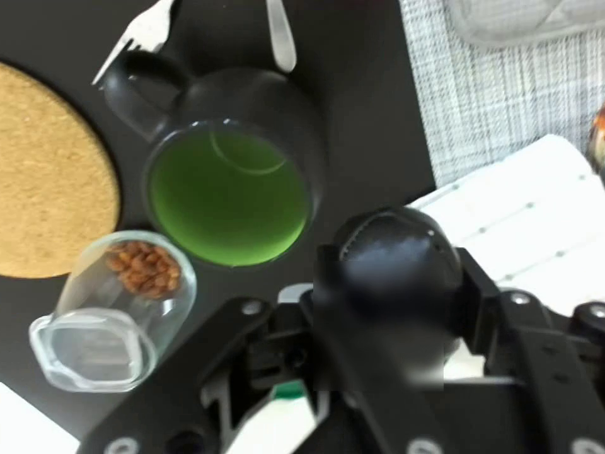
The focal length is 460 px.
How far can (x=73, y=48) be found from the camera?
0.30m

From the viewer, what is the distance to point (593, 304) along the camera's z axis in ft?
0.40

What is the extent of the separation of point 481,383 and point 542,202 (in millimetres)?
261

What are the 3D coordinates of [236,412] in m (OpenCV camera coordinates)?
(-0.016, 0.044, 0.111)

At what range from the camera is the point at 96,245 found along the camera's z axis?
1.178ft

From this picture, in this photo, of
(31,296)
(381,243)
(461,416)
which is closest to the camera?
(461,416)

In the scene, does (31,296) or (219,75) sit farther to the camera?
(31,296)

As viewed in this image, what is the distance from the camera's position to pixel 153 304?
0.40m

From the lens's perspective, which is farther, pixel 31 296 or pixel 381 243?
pixel 31 296

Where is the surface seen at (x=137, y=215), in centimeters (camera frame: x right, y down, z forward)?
(-13.2, -0.9, 37.2)

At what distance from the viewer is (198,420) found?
0.278 feet

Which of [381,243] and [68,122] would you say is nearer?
[381,243]

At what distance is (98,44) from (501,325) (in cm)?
29.7

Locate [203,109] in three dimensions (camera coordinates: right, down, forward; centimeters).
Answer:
(-4.8, -5.7, 22.6)

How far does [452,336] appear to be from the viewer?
144mm

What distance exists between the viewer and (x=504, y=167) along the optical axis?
32.8cm

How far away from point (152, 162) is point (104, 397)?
37.9 centimetres

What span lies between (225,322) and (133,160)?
267mm

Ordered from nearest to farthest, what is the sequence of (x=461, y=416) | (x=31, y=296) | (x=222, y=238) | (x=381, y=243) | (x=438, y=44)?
(x=461, y=416)
(x=381, y=243)
(x=222, y=238)
(x=438, y=44)
(x=31, y=296)

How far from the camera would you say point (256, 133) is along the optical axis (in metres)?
0.22

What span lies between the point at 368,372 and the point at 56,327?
0.36m

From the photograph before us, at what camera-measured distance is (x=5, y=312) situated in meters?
0.43

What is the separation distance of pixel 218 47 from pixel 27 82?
13.0 centimetres
